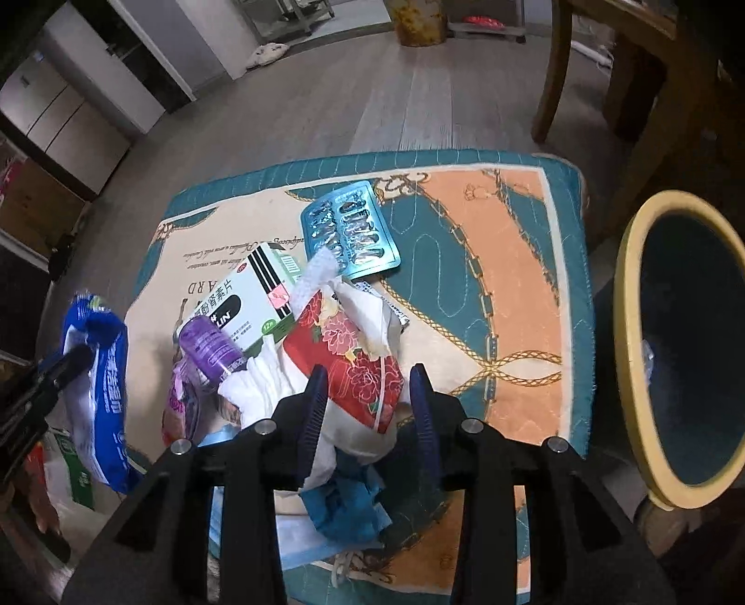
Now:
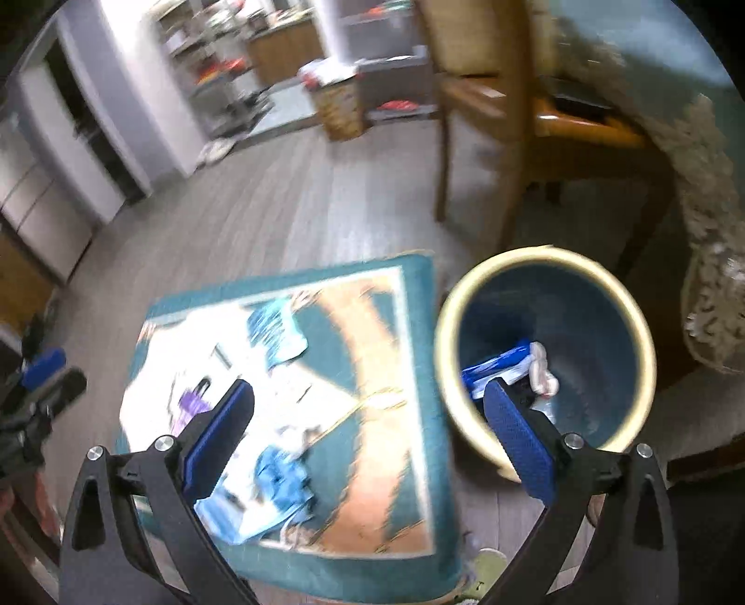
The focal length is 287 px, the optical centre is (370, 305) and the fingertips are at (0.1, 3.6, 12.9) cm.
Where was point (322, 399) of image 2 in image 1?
[422, 352]
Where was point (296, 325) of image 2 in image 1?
[384, 224]
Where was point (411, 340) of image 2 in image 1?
[568, 277]
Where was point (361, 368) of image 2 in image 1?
[488, 310]
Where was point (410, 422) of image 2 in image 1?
[561, 411]
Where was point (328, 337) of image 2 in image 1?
[437, 251]
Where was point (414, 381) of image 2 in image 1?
[572, 347]
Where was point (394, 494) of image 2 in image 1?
[512, 517]
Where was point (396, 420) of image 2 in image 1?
[539, 404]
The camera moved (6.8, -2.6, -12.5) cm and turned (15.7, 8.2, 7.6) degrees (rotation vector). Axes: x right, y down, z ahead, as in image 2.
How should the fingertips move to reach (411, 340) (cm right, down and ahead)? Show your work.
Same point in image 1: (568, 277)
Lens distortion: too large to triangulate
Depth: about 30.7 cm
Right of the camera = (x - centre x) * depth / focal length = (411 - 370) * 30.7 / 287 = 4.4 cm
Down from the camera = (y - centre y) * depth / focal length = (340 - 305) * 30.7 / 287 = 3.7 cm
Offset = (right, down, depth) - fingertips = (4.4, 3.7, 30.7) - (0.1, 3.6, 12.9) = (4.3, 0.1, 17.8) cm
Would the fingertips close on that exact spot? no
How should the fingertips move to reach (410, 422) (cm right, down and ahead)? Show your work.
Same point in image 1: (561, 411)
Lens distortion: too large to triangulate
Depth: about 26.2 cm
Right of the camera: about 3.9 cm
Down from the camera: about 11.5 cm
Offset = (right, down, depth) - fingertips = (3.9, 11.5, 26.2) - (0.1, 3.6, 12.9) = (3.8, 7.9, 13.3) cm
Would the fingertips close on that exact spot? no
